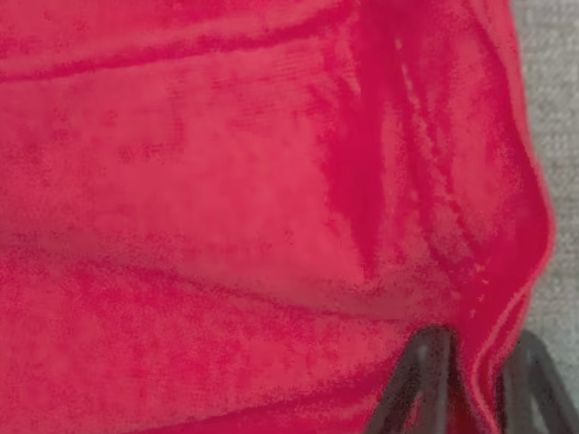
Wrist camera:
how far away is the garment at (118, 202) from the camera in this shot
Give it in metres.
Roughly 0.110 metres.

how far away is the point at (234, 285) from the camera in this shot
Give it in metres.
Roughly 0.106 metres.

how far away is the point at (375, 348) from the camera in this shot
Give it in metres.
Roughly 0.102 metres.

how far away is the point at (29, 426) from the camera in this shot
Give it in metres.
Roughly 0.116 metres.

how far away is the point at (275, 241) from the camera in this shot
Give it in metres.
Roughly 0.103 metres.

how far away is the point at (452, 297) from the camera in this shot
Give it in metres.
Roughly 0.097 metres.

